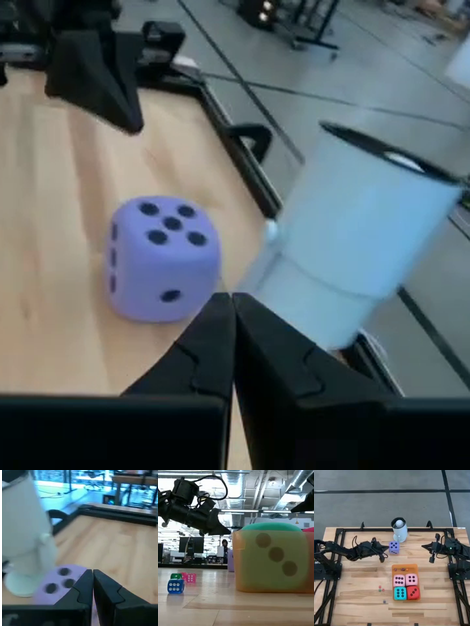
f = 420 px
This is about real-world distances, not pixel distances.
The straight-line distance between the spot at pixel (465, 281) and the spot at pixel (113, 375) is 235.4 cm.
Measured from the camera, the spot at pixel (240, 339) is 8.4 cm away.
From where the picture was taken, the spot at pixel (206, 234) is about 34.6 cm away.
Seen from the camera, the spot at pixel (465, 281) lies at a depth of 229.3 cm.
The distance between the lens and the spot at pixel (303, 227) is 30.9 cm.
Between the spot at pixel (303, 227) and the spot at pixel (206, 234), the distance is 8.1 cm.
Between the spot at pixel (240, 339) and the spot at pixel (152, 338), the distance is 28.1 cm.
